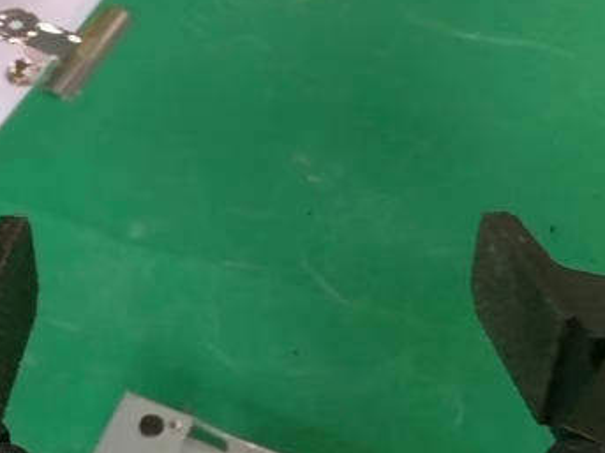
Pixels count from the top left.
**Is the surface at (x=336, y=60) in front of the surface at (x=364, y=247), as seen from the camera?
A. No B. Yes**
A

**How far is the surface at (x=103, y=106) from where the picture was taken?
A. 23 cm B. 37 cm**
B

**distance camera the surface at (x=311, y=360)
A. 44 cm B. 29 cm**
B

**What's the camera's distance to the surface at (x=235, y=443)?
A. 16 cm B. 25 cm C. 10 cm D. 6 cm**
B

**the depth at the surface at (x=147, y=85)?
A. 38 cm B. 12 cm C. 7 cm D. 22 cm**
A

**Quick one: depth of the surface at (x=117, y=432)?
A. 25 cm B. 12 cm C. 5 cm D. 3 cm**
A

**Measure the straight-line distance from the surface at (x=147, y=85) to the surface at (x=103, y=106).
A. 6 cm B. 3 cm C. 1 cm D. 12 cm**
B

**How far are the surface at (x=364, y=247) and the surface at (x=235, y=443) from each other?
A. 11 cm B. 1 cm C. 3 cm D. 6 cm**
A

